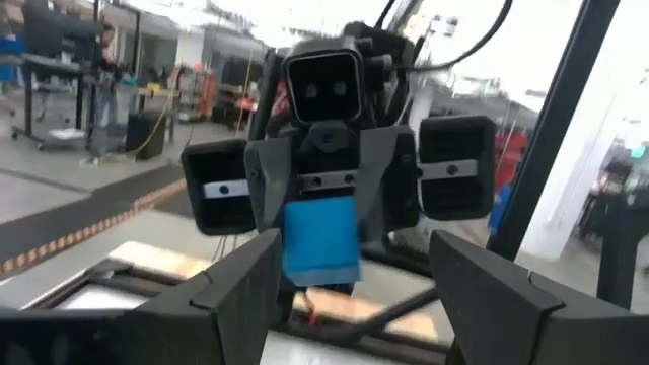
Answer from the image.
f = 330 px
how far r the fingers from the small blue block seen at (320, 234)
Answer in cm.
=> 2.1 cm.
